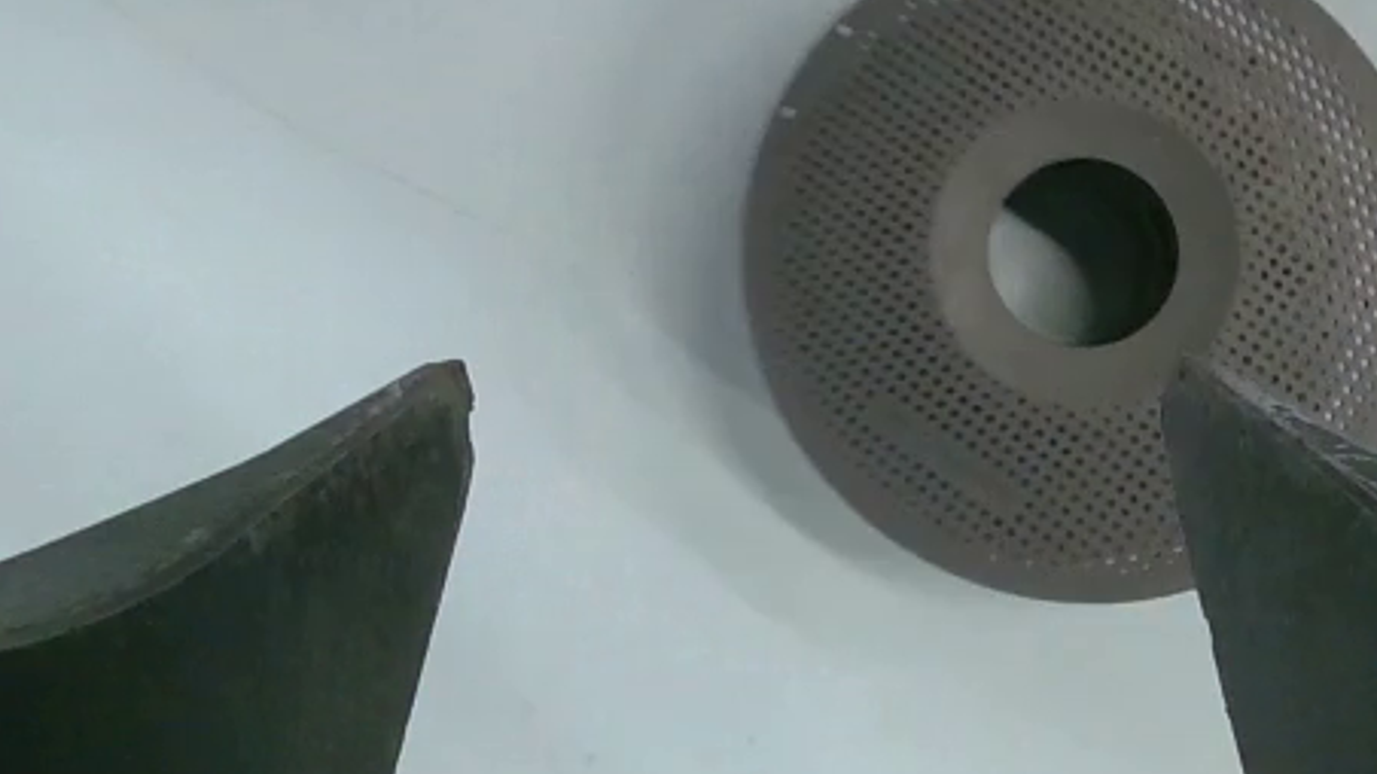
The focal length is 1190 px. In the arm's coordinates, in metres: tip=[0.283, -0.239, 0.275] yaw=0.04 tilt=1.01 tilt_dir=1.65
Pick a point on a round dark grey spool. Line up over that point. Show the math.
Round dark grey spool: at (1095, 44)
Where the gripper would land: (873, 371)
Error right in the picture ≈ 0.066 m
Error up in the picture ≈ 0.093 m
Picture right, in the arm's axes = (cos(yaw), sin(yaw)) = (cos(0.04), sin(0.04)) = (0.999, 0.040)
Picture up, in the arm's axes = (-sin(yaw), cos(yaw)) = (-0.040, 0.999)
Move = error right × picture right + error up × picture up = 0.066 × (0.999, 0.040) + 0.093 × (-0.040, 0.999) = (0.062, 0.096) m
Goal = tip + move = (0.283, -0.239) + (0.062, 0.096) = (0.345, -0.143) m
Distance to move = √(0.062² + 0.096²) = 0.114 m
Lined up before moving (within 0.02 m)? 0.114 ≥ 0.02, so no
